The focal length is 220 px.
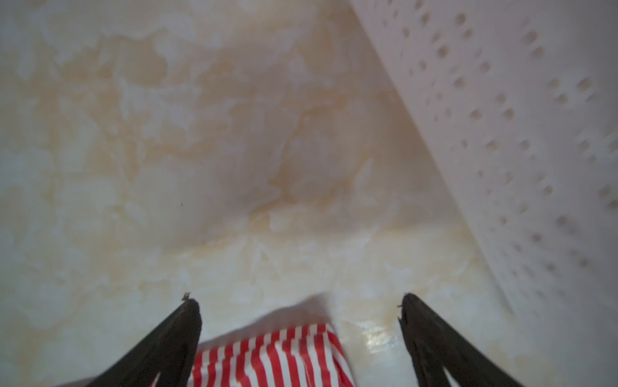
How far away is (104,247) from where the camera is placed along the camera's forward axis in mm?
121

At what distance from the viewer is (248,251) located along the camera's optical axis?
0.124 m

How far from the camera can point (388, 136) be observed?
125 mm

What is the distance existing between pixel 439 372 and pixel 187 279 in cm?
12.4

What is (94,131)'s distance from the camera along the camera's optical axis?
0.118m

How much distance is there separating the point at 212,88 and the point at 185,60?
0.020 meters

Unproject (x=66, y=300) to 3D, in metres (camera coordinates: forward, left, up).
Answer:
(0.121, 0.132, -0.059)

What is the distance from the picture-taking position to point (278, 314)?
0.416ft

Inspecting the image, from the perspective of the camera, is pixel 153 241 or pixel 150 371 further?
pixel 153 241

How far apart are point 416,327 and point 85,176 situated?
178mm

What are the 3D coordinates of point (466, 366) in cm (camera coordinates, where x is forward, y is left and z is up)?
(6.5, -4.9, -5.0)

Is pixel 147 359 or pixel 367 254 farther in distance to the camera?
pixel 367 254

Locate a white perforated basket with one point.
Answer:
(519,134)

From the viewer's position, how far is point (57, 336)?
12.1cm

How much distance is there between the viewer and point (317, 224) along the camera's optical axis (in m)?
0.125

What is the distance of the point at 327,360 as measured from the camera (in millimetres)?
128

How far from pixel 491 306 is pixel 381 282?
70 millimetres
